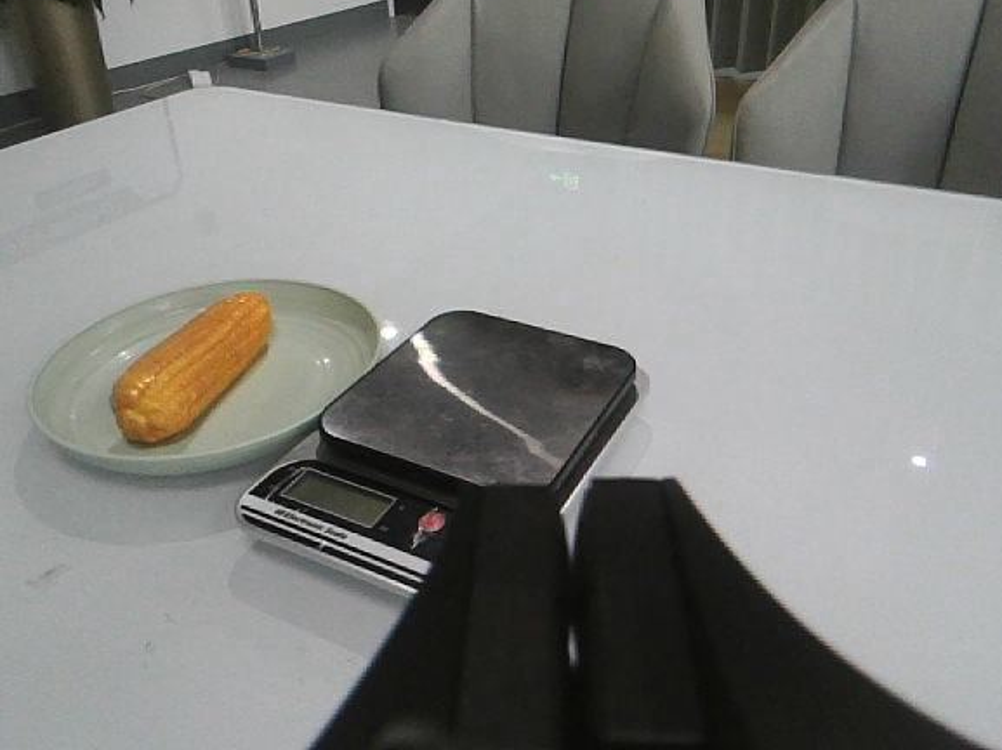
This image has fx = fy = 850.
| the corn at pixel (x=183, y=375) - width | 4 cm. |
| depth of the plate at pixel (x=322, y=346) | 56 cm. |
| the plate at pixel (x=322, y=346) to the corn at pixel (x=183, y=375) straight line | 10 cm. |
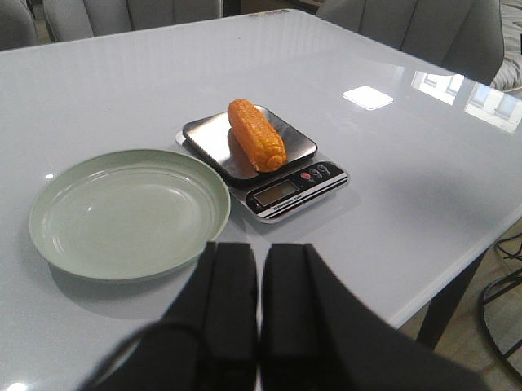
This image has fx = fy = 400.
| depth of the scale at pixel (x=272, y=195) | 45 cm. |
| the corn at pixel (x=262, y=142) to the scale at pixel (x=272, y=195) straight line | 6 cm. |
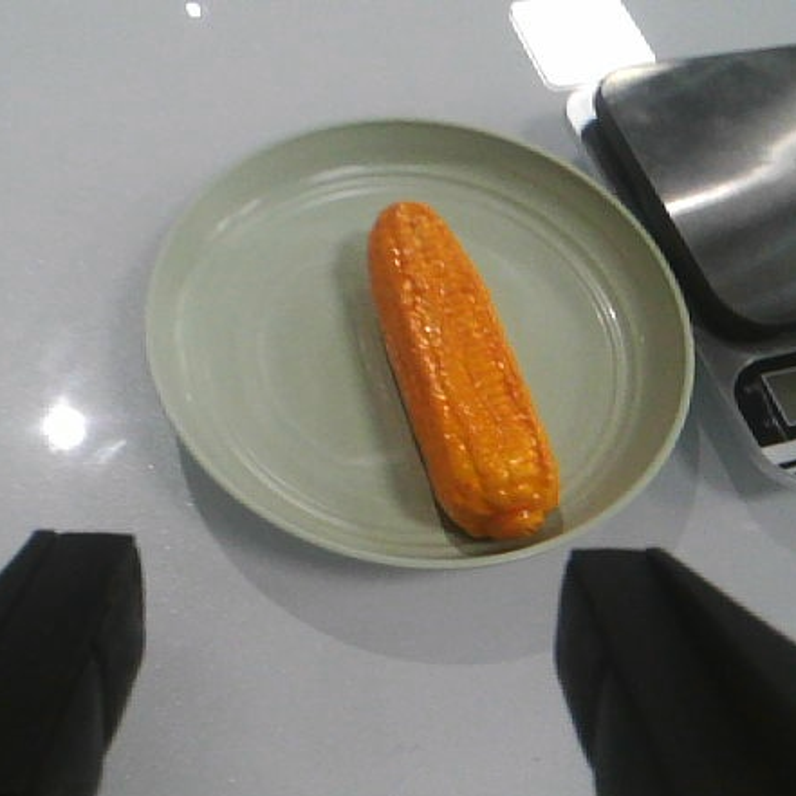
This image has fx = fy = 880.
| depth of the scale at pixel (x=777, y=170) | 36 cm. |
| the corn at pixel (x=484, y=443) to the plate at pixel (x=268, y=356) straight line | 10 cm. |
